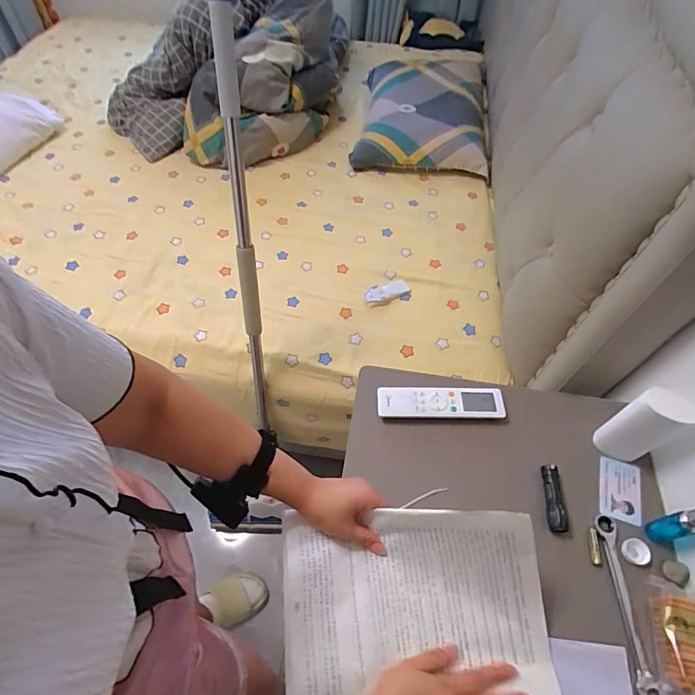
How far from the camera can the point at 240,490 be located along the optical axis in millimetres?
487

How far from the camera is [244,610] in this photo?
1.12m

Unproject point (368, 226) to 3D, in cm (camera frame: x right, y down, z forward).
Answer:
(5.7, -33.4, 117.4)

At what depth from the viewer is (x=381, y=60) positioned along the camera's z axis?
144.3 centimetres

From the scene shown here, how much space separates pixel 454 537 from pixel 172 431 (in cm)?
34.5

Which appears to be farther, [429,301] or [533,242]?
[429,301]

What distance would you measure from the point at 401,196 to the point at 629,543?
3.216 feet

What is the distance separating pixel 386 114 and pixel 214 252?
719mm

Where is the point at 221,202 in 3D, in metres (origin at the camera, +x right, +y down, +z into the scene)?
(-0.355, -0.409, 1.194)

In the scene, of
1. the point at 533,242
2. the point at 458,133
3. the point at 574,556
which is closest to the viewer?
the point at 574,556

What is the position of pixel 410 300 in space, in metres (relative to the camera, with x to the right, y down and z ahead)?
(0.158, -0.117, 1.064)

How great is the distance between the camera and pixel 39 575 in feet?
0.77

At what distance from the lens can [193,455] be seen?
1.473 feet

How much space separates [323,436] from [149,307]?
0.53m

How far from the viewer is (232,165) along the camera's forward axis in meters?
0.68

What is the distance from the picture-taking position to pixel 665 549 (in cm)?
56.0

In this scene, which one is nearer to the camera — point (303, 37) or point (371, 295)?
point (371, 295)

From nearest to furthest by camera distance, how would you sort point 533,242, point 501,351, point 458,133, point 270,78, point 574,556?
point 574,556
point 533,242
point 501,351
point 270,78
point 458,133

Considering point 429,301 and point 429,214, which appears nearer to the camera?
point 429,301

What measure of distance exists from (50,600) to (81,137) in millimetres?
1519

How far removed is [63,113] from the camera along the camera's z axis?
1.41 m

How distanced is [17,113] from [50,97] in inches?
10.59

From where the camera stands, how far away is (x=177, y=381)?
0.44 metres
